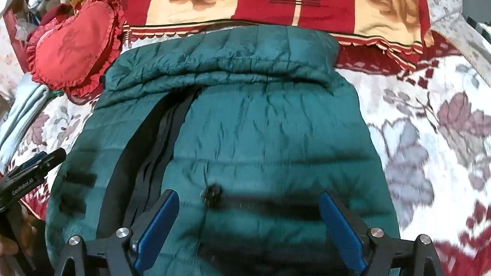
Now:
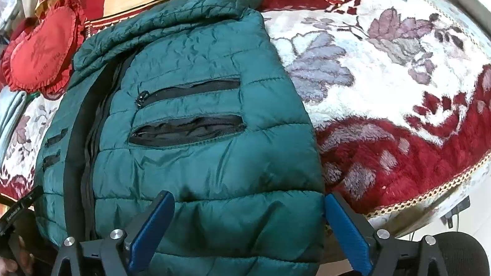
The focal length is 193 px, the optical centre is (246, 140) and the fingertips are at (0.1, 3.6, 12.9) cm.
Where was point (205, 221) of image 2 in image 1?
out of view
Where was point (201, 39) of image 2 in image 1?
[289, 115]
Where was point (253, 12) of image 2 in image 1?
[346, 84]
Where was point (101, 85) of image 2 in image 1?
[143, 138]
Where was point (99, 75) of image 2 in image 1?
[141, 123]
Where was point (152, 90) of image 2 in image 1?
[228, 188]
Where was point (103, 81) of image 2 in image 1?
[146, 133]
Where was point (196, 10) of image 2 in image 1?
[281, 64]
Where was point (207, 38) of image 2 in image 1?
[298, 116]
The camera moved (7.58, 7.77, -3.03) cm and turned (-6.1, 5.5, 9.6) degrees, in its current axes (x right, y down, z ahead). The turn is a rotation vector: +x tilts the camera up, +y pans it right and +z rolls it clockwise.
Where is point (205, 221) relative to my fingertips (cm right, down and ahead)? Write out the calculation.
Match in image 1: out of view, so can't triangulate
Depth by eye ~ 11.6 cm
Right of the camera ~ -2.7 cm
Down from the camera ~ 5.2 cm
Offset = (right, down, depth) - fingertips = (-2.7, 5.2, 11.6) - (0.1, 3.6, 12.9) = (-2.8, 1.6, -1.3) cm
Is that point where the fingertips would close? maybe
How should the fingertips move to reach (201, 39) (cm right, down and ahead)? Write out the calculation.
Match in image 1: (289, 115)
Lens distortion: too large to triangulate
Depth by eye ~ 21.6 cm
Right of the camera ~ -5.8 cm
Down from the camera ~ -12.8 cm
Offset = (right, down, depth) - fingertips = (-5.8, -12.8, 21.6) - (0.1, 3.6, 12.9) = (-5.9, -16.4, 8.7) cm
Is that point where the fingertips would close? no
